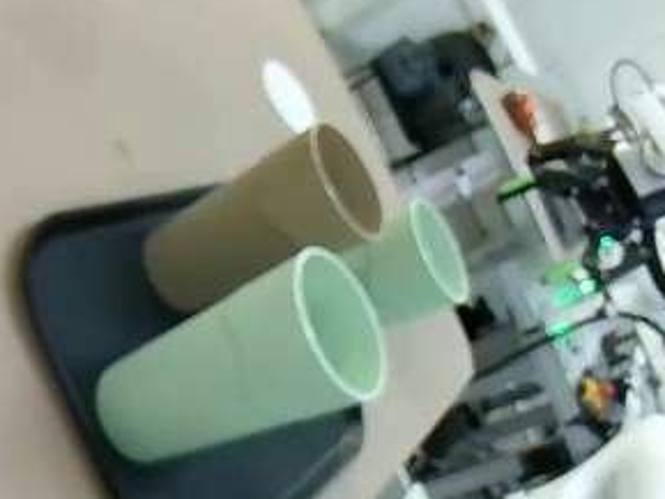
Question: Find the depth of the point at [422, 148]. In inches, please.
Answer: 139.0 in

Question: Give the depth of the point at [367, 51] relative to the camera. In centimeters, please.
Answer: 404.5 cm

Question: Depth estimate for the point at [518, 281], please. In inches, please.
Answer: 95.6 in

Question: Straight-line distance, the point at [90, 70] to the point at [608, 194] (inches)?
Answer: 19.0 in

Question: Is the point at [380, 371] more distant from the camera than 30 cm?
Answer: yes

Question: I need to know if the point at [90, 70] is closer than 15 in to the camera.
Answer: no

